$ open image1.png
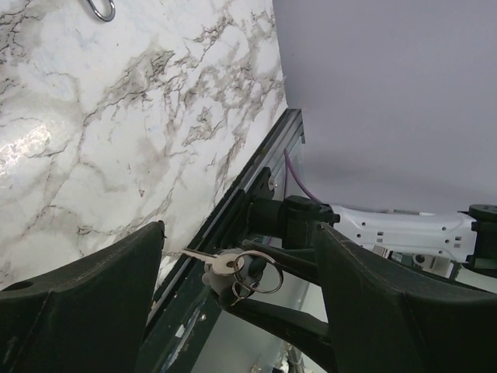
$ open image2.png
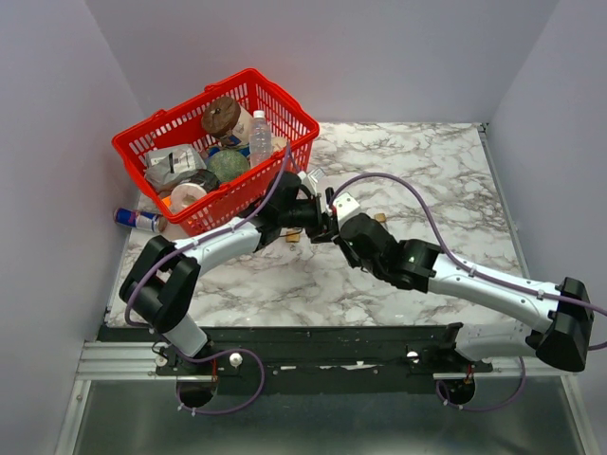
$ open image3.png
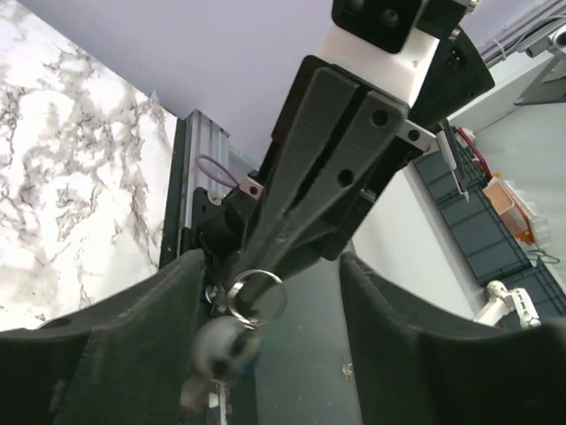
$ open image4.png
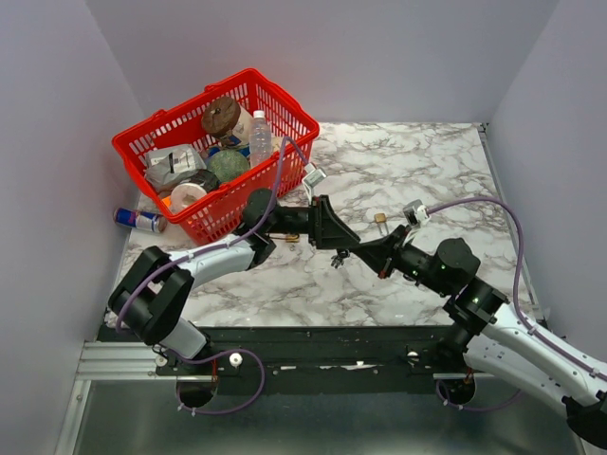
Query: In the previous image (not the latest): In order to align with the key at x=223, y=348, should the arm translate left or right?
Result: left
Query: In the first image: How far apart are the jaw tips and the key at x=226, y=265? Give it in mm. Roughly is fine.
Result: 18 mm
